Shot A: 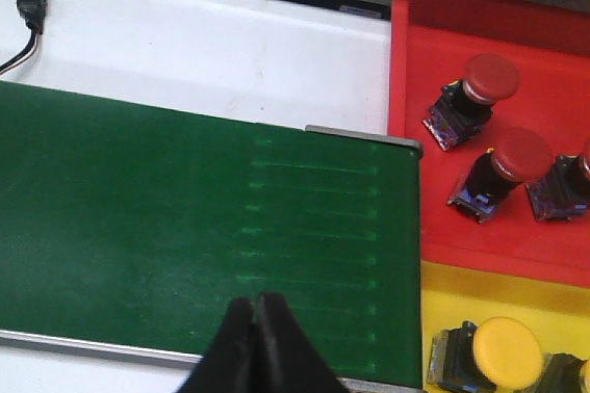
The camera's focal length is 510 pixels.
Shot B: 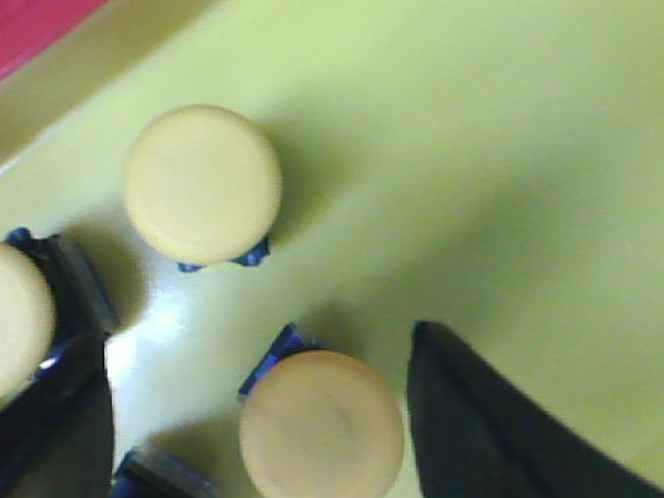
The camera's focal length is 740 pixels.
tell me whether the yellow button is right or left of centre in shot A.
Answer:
Right
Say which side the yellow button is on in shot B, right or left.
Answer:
Left
